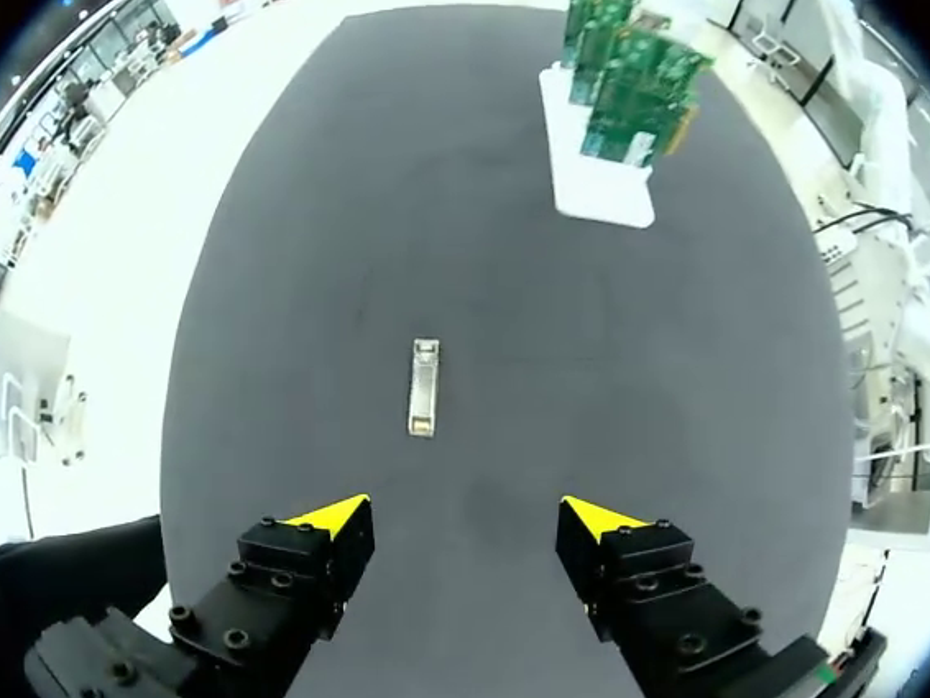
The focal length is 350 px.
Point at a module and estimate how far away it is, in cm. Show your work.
Pixel: (421, 388)
Edge pixels: (420, 435), (427, 339)
Size in the image = sqrt((427 - 420)^2 + (435 - 339)^2) = 96 px
Physical size ≈ 5.8 cm
Depth = focal length * physical size / size in the image = 350 * 5.8 / 96 = 21.1 cm
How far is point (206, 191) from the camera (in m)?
0.255
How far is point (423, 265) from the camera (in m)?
0.228
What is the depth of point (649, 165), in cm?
20.2
